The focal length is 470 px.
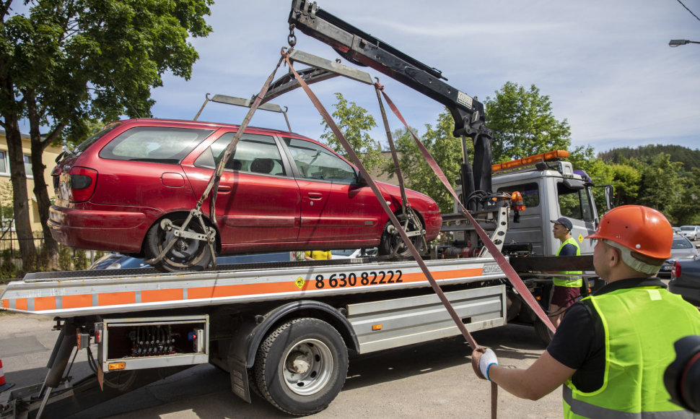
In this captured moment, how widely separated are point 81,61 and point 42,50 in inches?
40.2

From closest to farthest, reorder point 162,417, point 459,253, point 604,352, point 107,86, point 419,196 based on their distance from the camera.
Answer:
point 604,352 < point 162,417 < point 419,196 < point 459,253 < point 107,86

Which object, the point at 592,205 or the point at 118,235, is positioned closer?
the point at 118,235

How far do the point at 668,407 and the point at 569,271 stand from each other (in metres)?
5.07

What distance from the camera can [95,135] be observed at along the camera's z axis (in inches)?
162

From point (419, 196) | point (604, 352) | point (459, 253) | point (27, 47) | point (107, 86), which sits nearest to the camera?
point (604, 352)

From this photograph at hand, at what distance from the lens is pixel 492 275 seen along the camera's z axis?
229 inches

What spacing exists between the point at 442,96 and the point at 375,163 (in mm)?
11443

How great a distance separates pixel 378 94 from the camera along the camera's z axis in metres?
4.60

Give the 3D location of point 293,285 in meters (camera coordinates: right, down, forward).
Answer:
(-0.49, 0.66, 4.07)

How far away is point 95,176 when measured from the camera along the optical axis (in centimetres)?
371

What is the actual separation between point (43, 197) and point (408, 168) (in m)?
14.8

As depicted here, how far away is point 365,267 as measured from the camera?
14.8 feet

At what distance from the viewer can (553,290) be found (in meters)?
6.43

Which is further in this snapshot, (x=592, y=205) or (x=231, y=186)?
(x=592, y=205)

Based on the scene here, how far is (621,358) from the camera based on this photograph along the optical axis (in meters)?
1.49

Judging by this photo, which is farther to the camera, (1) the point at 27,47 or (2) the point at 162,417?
(1) the point at 27,47

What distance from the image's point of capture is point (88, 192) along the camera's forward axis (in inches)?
146

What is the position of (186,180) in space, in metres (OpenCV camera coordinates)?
(-1.42, -0.25, 4.08)

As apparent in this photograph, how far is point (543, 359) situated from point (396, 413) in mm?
2871

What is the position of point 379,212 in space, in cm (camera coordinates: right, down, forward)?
(34, 4, 537)

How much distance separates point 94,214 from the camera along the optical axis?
3.71m

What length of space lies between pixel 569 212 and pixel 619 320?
258 inches
